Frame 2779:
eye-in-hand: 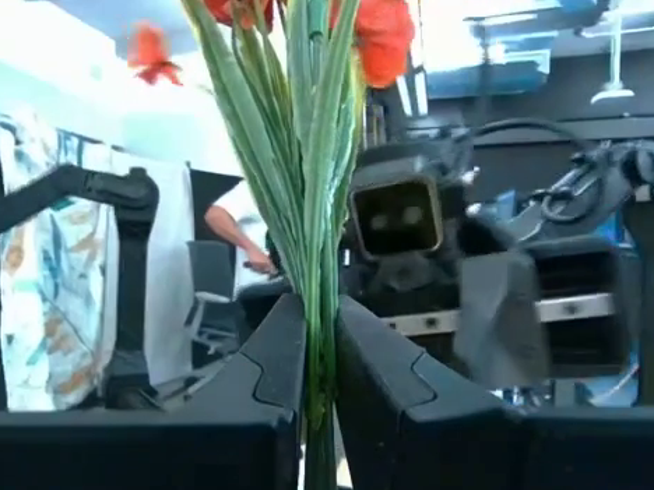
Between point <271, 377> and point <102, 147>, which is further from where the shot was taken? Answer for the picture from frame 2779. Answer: Point <102, 147>.
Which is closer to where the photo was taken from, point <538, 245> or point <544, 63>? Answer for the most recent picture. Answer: Point <538, 245>.
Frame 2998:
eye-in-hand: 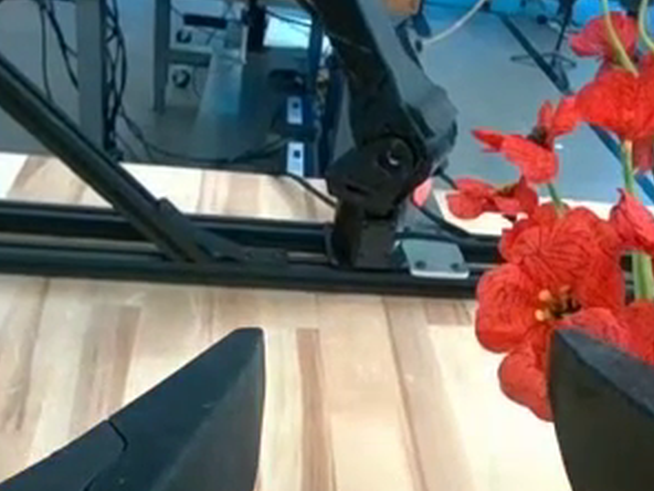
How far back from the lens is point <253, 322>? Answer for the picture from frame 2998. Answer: 21.1 in.
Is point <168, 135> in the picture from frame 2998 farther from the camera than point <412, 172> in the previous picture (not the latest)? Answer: Yes.
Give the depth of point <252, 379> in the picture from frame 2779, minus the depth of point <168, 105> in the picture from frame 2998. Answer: -92.5 in.
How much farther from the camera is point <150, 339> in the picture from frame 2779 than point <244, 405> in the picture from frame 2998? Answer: 115.8 in.
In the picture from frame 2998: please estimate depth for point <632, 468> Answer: 3.1 in.
